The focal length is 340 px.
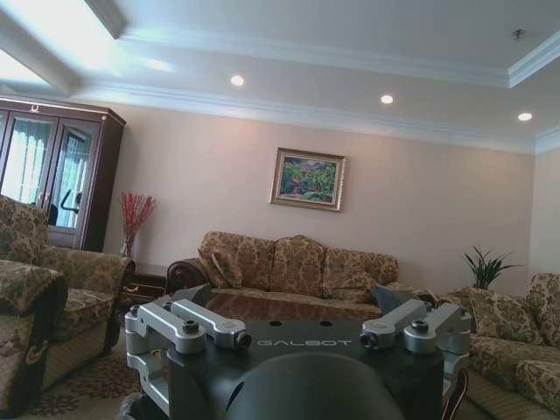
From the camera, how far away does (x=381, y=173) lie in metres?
3.93

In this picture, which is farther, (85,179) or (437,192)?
(437,192)

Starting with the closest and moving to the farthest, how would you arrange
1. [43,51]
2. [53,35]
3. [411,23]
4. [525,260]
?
[411,23], [53,35], [43,51], [525,260]

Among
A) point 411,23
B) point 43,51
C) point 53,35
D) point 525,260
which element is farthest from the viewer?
point 525,260

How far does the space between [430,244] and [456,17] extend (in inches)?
90.90

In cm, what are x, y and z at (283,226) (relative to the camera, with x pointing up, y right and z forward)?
(-15.7, 8.3, 386.4)

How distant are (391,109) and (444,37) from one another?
3.786 feet

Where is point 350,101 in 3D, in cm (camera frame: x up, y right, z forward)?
(119.6, 80.9, 370.6)

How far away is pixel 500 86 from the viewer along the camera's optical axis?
9.791 feet

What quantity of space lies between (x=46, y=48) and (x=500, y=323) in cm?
461.5

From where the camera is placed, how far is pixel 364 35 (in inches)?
107.33

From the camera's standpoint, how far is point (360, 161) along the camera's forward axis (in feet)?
12.92

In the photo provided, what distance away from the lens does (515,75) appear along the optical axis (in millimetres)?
2893

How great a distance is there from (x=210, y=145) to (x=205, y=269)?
1.57 meters

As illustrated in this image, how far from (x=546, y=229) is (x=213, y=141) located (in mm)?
3799

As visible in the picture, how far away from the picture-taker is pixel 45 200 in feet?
11.31

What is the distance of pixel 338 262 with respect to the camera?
3.51 metres

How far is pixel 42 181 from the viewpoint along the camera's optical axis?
3.48 m

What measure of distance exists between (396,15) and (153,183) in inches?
114.00

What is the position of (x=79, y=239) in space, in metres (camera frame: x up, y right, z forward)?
(-0.273, -1.979, 3.434)

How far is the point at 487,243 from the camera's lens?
3.85 m

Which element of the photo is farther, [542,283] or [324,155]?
[324,155]
